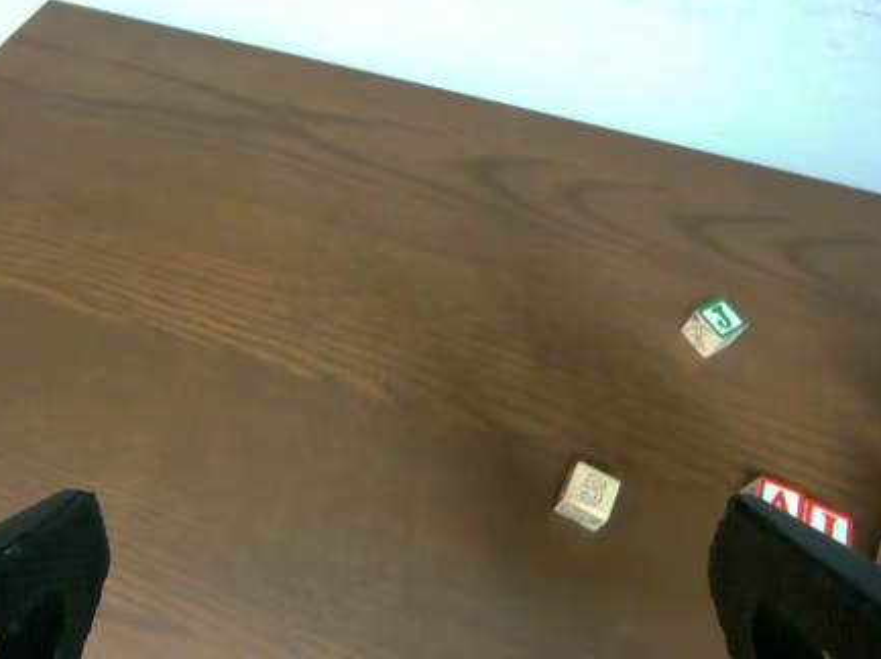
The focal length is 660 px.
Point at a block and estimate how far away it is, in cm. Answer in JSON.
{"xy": [591, 487], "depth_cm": 42.8}
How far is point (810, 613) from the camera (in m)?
0.07
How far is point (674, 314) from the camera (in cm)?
54.2
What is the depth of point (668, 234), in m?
0.59
